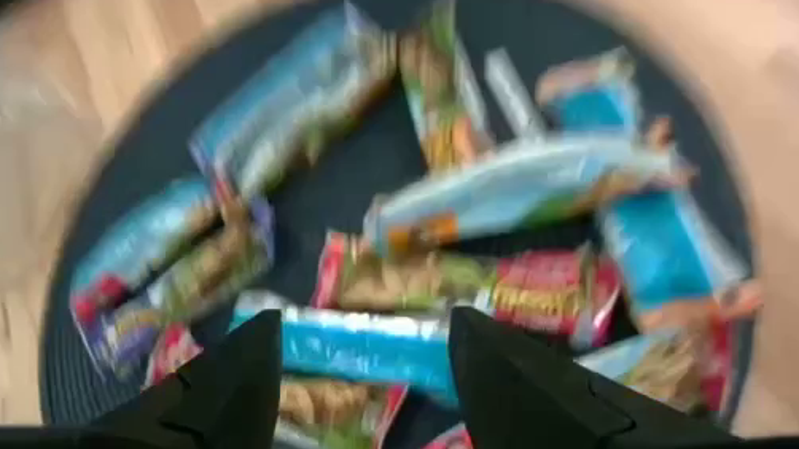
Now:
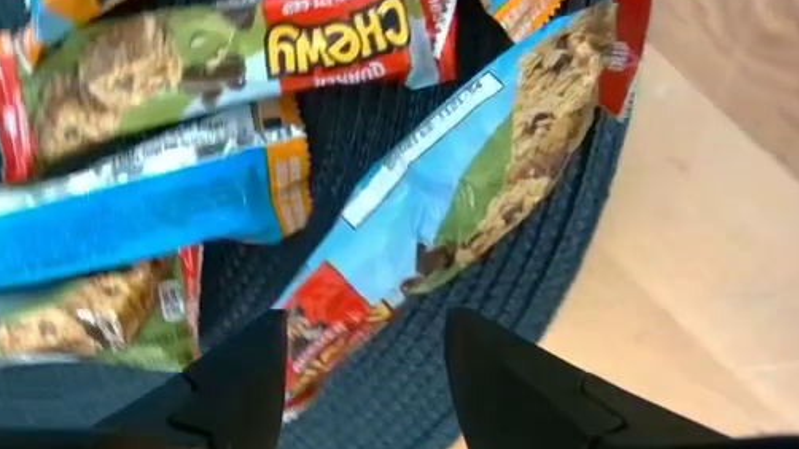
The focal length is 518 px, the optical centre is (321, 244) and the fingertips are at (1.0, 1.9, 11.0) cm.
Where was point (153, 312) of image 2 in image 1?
[357, 418]
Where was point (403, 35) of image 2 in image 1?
[575, 309]
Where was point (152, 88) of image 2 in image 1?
[419, 288]
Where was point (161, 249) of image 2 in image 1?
[379, 380]
